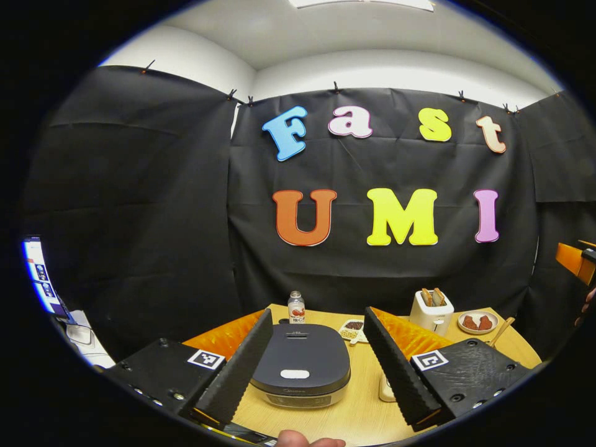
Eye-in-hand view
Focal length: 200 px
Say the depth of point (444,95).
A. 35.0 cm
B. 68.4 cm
B

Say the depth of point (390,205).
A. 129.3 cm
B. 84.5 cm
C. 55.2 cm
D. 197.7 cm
B

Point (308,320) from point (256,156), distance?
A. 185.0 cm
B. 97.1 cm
B

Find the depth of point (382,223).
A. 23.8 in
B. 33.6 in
B

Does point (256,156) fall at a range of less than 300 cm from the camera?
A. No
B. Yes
B

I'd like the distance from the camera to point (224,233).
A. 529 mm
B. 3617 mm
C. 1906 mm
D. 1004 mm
D

